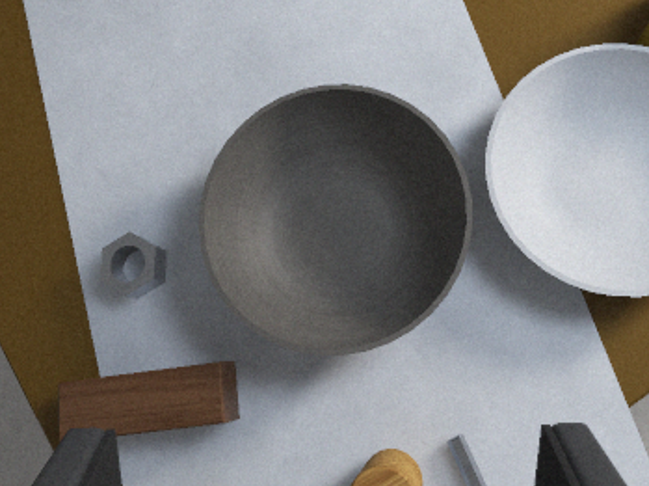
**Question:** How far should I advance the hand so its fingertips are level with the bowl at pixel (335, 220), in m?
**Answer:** Around 0.256 metres

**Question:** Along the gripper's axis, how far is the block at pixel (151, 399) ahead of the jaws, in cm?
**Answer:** Around 19.6 centimetres

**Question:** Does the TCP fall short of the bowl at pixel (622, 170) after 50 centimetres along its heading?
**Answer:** No

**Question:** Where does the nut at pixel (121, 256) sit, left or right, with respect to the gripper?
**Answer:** Left

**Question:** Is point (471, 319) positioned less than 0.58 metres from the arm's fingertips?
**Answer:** Yes

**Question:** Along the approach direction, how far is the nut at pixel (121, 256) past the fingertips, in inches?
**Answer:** Around 10.2 inches

